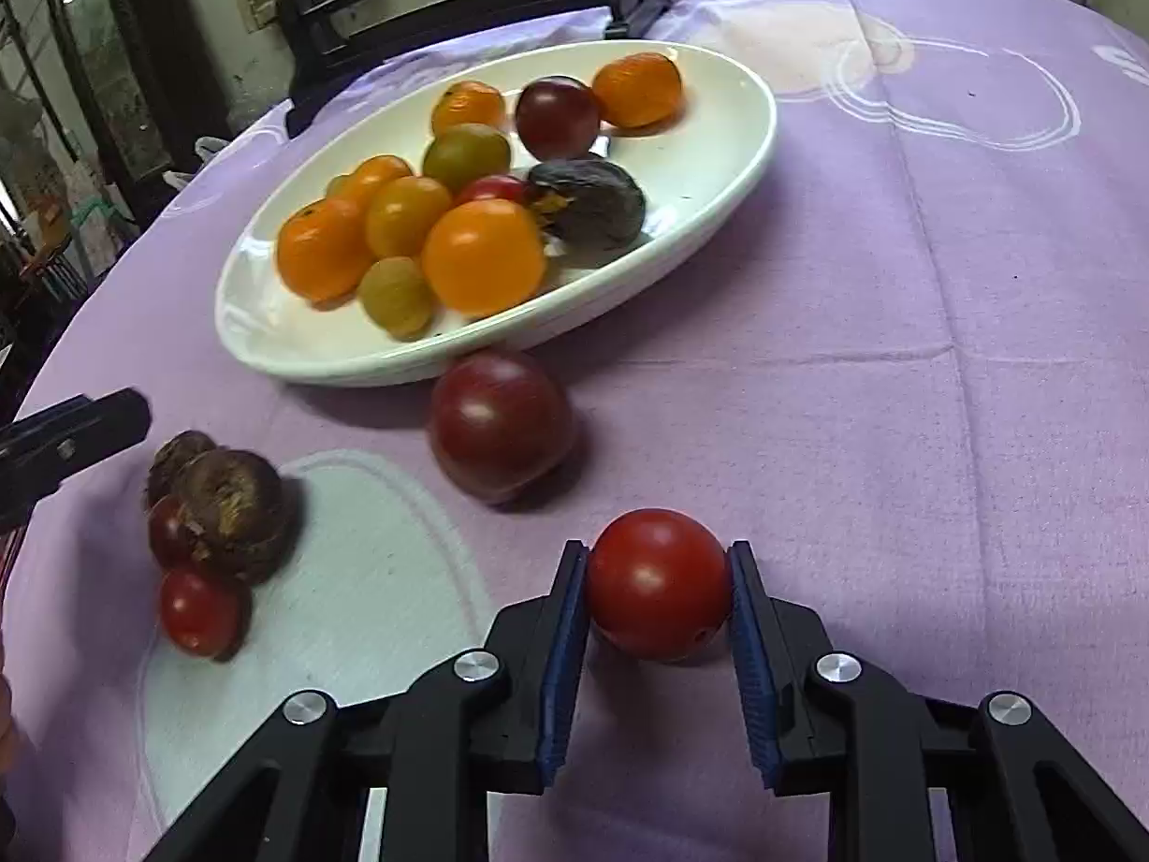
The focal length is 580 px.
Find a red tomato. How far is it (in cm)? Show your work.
Pixel: (658, 571)
Endpoints: (659, 509), (659, 659)
Size in the image = 659 - 509 = 150 px
Actual size ~ 2.9 cm
Distance = focal length * actual size / size in the image = 580 * 2.9 / 150 = 11.2 cm
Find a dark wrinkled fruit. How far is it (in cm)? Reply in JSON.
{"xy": [590, 204], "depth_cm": 17.3}
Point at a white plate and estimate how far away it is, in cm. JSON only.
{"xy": [694, 170], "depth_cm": 22.2}
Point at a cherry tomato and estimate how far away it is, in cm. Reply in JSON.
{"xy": [169, 537], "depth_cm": 12.8}
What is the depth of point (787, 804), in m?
0.096
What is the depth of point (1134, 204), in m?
0.175
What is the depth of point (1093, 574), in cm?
10.8
